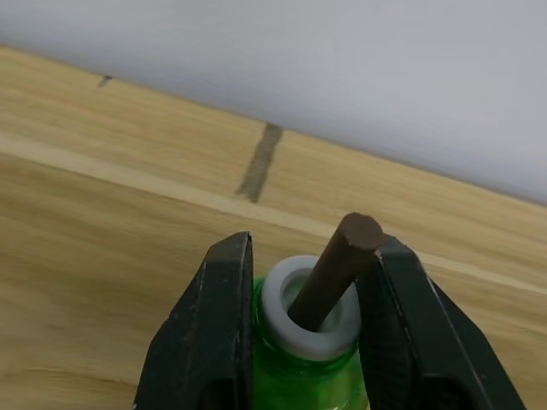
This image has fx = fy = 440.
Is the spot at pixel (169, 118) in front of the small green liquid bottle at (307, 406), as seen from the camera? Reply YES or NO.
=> NO
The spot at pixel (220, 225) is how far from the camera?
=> 0.172 metres
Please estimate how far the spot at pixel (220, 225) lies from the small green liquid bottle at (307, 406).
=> 0.097 metres
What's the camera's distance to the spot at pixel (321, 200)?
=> 0.198 metres
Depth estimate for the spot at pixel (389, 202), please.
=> 0.213 metres
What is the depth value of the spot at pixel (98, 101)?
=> 0.188 metres
